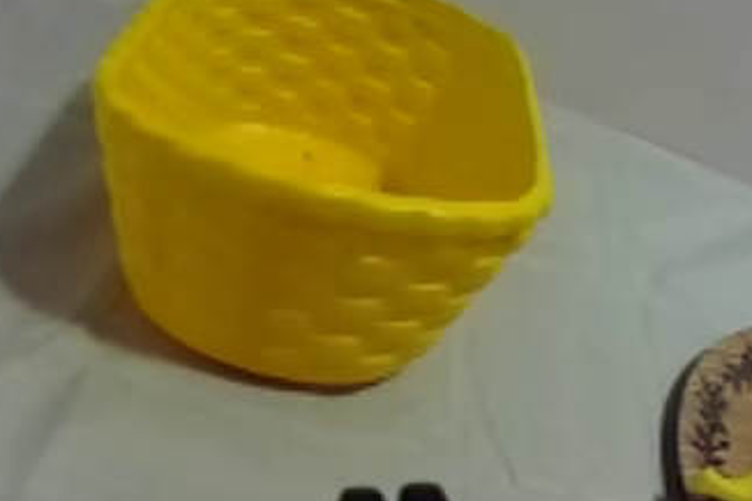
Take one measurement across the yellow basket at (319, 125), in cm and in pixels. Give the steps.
Physical span ≈ 17.2 cm
Opposite edges: (97, 77), (504, 258)
Apparent span = √((504 − 97)² + (258 − 77)²) = 445 px
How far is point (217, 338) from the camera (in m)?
0.36
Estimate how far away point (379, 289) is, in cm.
33.9
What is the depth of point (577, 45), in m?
0.67
